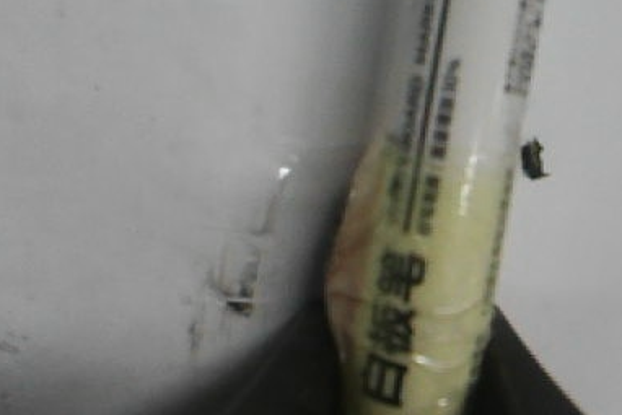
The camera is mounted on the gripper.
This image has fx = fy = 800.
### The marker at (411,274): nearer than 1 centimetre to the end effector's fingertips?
no

